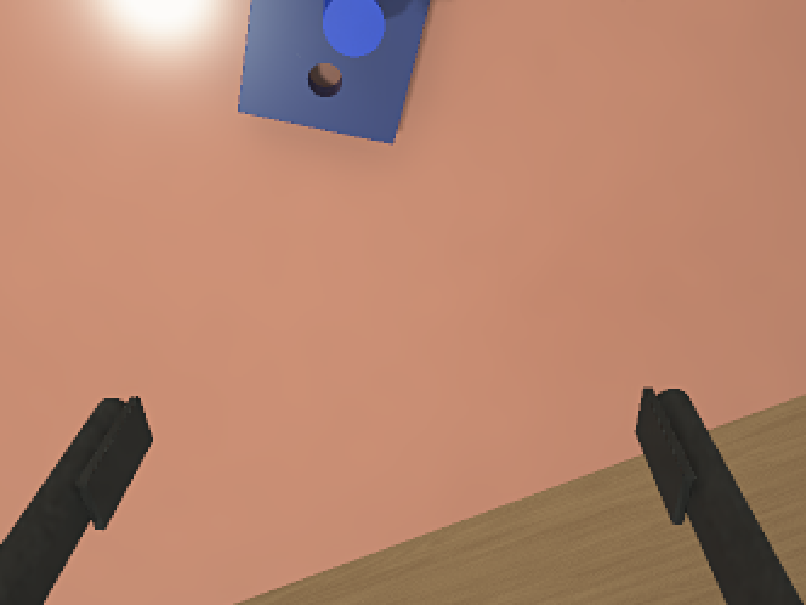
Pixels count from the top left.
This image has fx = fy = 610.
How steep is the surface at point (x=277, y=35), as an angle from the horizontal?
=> 0°
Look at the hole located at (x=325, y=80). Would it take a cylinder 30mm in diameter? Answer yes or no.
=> no
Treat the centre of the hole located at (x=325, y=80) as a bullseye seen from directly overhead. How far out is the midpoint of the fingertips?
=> 19mm
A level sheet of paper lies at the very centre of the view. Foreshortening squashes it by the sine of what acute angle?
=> 54°
